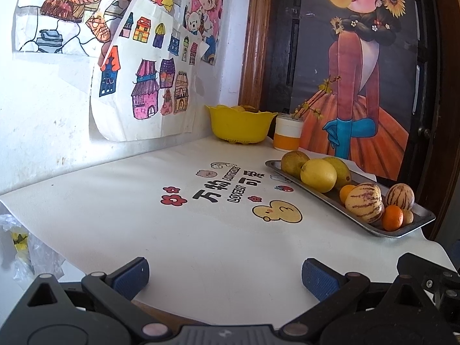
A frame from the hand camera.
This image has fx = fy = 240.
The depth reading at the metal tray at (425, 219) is 26.4 cm.
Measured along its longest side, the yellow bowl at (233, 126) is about 16.3 cm.
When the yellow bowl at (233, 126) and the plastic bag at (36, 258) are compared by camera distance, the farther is the yellow bowl.
